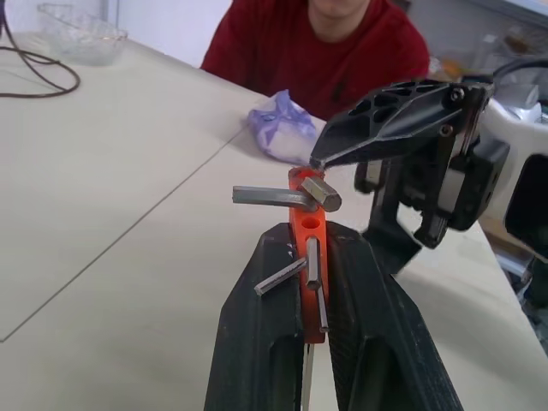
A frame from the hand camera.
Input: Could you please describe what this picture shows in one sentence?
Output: A black gripper holds an orange-red holder of metal hex keys over a pale table, with another black gripper beside it, a plastic bag on the table and a person in a red shirt behind.
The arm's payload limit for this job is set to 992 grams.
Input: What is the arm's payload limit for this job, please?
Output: 992 grams
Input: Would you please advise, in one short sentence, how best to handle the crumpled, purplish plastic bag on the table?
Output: Pinch it gently by its gathered top and lift it slowly so the thin plastic doesn't tear.
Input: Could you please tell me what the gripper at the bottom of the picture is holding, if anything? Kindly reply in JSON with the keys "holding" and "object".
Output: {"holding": true, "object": "orange-red holder with metal hex keys"}
Input: How much greater is the camera distance to the surface at (x=241, y=50) than to the orange-red hex key holder @ (x=307, y=232), in mm? Roughly is fine.
Output: 657 mm.
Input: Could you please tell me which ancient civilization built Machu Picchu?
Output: The Inca
Input: How far does the camera sit from the loose hex key @ (x=278, y=197), in mm? Roughly is fine.
Output: 87 mm.
